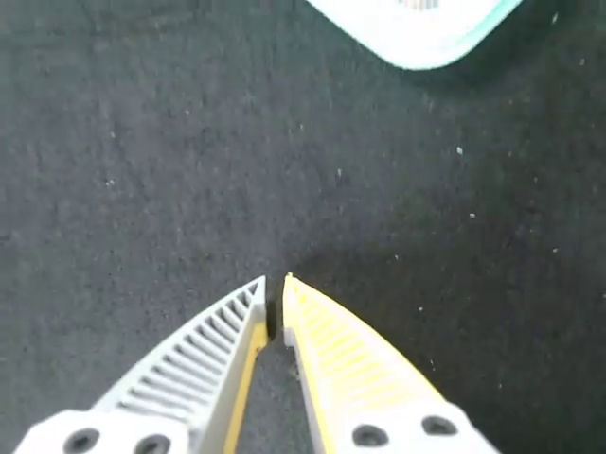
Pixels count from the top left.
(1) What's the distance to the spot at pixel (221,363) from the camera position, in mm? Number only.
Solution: 98
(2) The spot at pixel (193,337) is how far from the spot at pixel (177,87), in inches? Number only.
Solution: 3.9
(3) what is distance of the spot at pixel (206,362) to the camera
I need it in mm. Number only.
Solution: 97
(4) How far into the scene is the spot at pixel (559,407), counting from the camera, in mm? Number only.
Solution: 138
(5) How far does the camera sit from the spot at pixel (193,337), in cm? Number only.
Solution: 10.4
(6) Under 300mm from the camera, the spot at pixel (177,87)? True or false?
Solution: true
